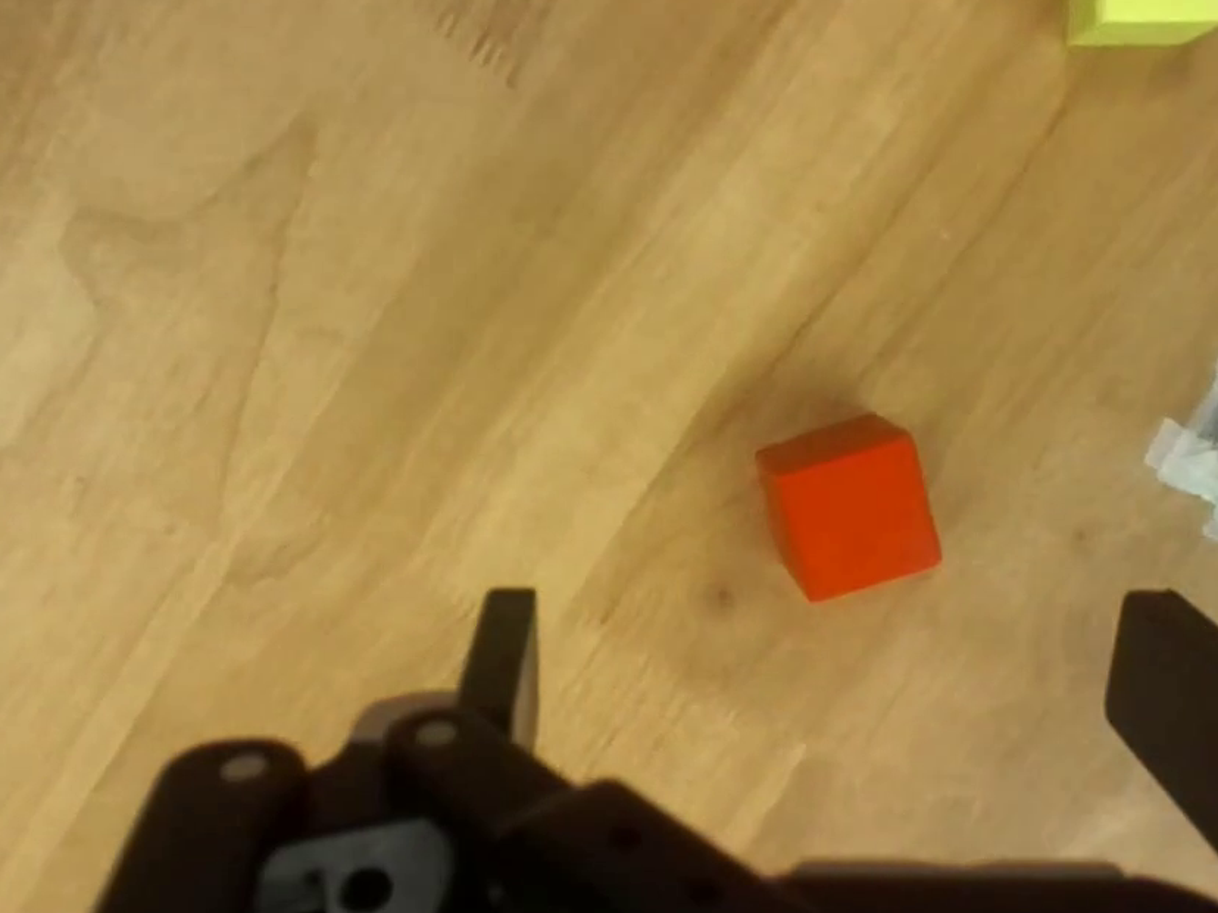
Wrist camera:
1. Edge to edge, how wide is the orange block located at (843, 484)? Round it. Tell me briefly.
3 cm wide.
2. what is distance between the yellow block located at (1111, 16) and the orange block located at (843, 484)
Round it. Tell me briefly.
About 11 cm apart.
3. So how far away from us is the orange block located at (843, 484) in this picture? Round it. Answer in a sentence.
Its depth is about 24 cm.
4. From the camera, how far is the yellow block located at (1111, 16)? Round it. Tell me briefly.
About 22 cm.
